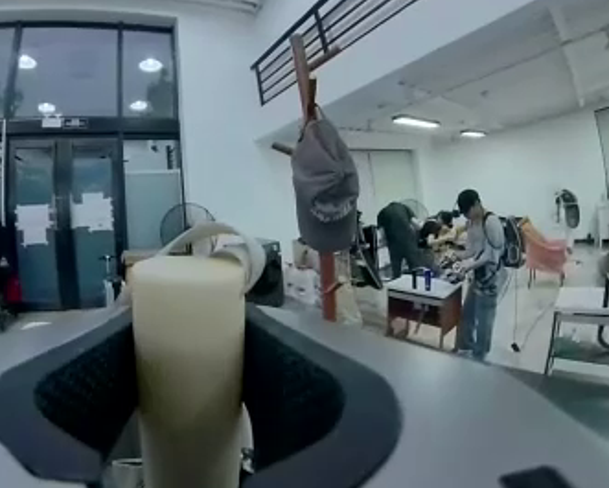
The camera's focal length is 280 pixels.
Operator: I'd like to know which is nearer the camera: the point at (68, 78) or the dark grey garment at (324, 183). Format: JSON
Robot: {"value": "dark grey garment at (324, 183)"}
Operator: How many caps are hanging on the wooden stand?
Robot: One cap
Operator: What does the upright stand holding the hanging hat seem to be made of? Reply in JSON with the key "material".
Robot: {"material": "wood"}
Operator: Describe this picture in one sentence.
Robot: A wide-angle view across a grey surface in a bright, white-walled room, with a cap hanging on a wooden stand and people gathered around tables in the background.
